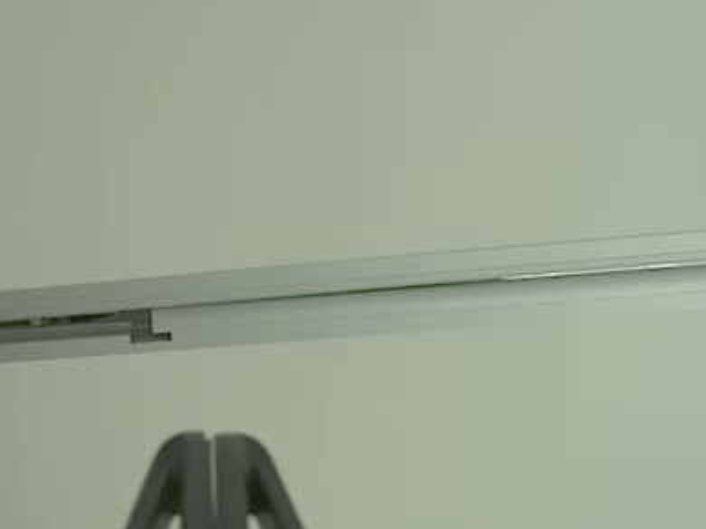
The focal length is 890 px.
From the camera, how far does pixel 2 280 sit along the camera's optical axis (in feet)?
2.322

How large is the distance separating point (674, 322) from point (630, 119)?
194 mm

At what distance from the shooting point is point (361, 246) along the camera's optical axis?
761mm

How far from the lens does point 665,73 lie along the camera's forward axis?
29.28 inches

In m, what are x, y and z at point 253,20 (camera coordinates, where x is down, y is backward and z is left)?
(-0.175, -0.672, 0.071)

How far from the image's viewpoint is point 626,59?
2.407 feet

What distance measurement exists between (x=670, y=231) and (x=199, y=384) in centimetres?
42.0

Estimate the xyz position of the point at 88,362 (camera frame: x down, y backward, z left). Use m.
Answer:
(0.084, -0.748, 0.226)

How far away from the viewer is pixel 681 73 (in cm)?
74.6

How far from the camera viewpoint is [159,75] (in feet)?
2.206

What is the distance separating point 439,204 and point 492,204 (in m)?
0.044

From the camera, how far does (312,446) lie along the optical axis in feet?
2.694

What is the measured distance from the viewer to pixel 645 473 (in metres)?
0.896

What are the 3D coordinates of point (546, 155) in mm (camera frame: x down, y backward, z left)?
(-84, -755, -154)

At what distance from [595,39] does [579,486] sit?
1.392 ft

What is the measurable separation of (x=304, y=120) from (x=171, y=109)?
102mm

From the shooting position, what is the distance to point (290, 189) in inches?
28.68

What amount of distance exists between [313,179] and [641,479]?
17.97 inches
